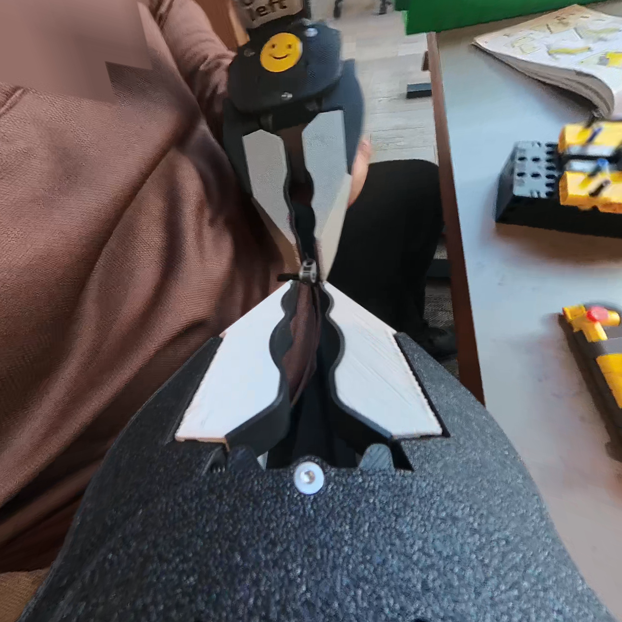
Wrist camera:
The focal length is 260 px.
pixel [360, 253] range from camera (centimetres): 34
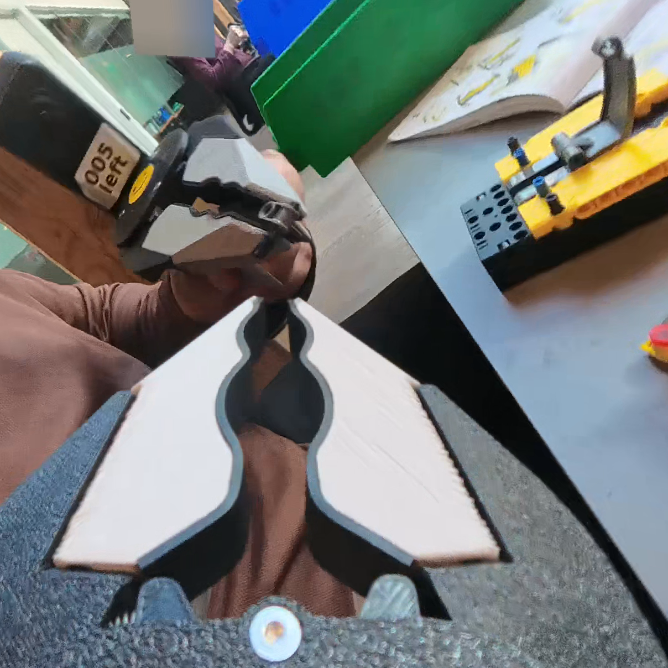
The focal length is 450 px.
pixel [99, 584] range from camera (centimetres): 6
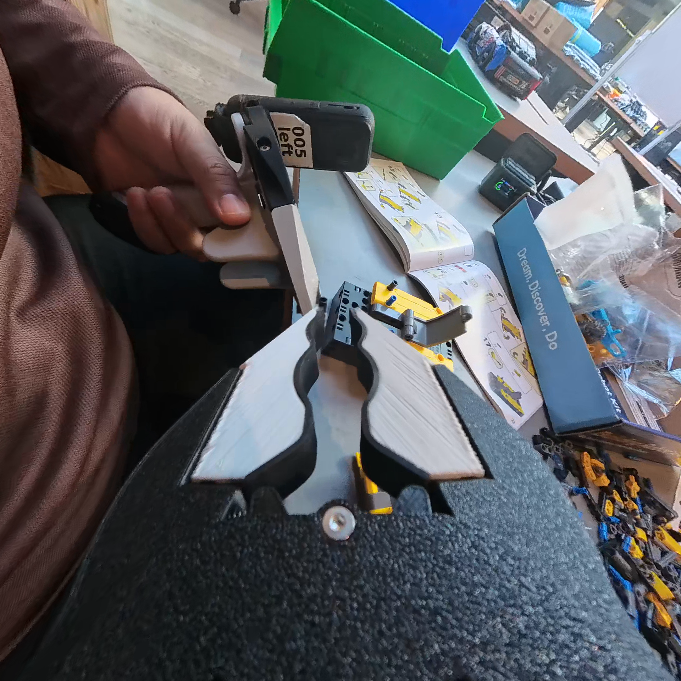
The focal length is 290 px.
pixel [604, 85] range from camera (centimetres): 225
